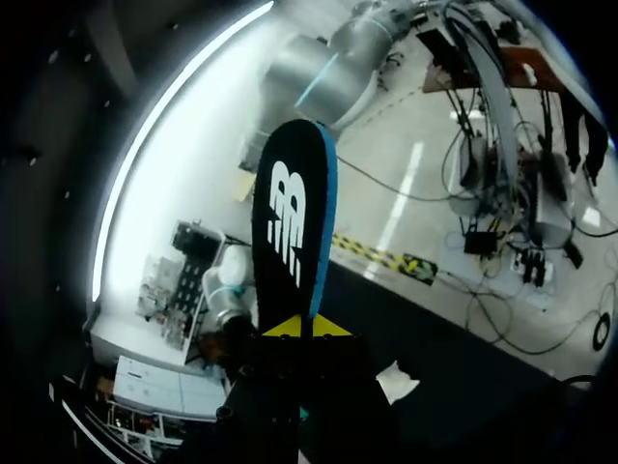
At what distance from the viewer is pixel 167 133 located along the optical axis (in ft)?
7.137

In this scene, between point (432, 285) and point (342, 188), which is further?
point (342, 188)

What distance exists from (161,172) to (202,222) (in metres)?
1.015

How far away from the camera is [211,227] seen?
2.820 meters

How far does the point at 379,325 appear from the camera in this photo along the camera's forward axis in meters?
0.517

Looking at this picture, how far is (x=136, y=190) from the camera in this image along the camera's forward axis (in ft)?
7.033

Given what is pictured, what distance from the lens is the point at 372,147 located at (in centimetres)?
208.9

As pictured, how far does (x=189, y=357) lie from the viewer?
2666 millimetres

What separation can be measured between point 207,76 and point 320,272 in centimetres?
364.0

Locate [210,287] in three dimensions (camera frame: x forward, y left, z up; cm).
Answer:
(47.4, 25.3, -13.0)

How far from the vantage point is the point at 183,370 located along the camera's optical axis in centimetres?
239.3

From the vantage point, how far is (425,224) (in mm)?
1282

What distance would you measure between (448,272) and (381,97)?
8.456ft

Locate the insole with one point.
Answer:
(294, 226)

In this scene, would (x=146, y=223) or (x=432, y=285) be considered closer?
(x=432, y=285)

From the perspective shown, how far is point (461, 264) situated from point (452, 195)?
0.390 meters

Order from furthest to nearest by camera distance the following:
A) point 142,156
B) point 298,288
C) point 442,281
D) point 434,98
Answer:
1. point 142,156
2. point 434,98
3. point 442,281
4. point 298,288

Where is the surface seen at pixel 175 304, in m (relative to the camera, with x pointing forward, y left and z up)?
(2.378, 1.934, -0.982)
